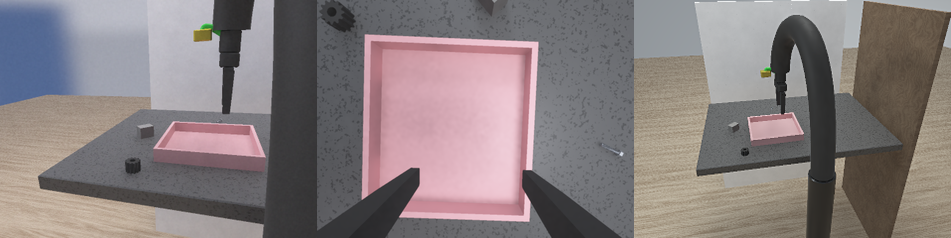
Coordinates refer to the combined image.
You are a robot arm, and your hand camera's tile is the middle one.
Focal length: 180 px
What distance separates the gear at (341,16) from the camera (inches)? 8.1
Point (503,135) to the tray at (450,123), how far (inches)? 2.7
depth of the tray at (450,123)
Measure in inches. 9.0
